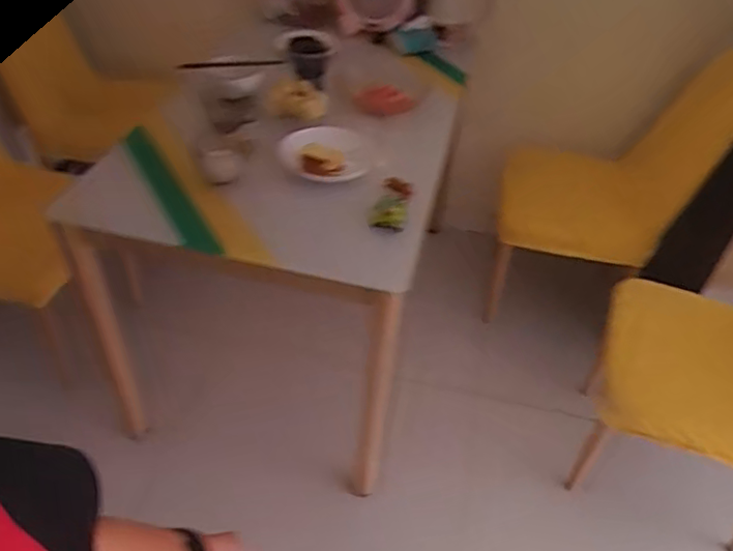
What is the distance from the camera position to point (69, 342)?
157.7 centimetres

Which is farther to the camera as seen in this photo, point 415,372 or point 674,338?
point 415,372

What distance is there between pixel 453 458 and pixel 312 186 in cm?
82.8

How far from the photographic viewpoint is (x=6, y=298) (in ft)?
5.19

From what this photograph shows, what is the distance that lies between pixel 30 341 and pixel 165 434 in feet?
1.39

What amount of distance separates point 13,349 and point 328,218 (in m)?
0.90

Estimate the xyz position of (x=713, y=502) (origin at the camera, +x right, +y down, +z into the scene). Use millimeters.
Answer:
(825, 540, 1450)

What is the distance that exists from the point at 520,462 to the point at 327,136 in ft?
3.25

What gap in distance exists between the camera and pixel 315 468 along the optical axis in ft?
5.39

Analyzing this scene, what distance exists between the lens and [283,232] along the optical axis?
5.175 ft

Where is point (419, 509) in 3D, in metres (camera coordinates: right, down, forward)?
(0.137, 0.599, 1.566)

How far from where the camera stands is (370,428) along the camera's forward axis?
160.5cm

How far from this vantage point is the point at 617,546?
1526 mm

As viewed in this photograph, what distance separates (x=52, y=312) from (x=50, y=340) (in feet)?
0.24

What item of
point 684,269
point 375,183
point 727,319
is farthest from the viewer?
point 684,269

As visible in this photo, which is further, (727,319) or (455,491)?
(455,491)

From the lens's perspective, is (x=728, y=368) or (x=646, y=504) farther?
(x=646, y=504)

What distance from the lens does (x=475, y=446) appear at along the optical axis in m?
1.66

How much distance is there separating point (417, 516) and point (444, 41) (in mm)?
1351

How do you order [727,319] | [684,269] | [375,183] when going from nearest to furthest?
[375,183]
[727,319]
[684,269]

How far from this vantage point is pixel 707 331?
141.9 centimetres

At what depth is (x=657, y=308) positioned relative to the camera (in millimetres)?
1521

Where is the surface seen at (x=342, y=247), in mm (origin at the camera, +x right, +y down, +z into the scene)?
(-59, -69, 1476)
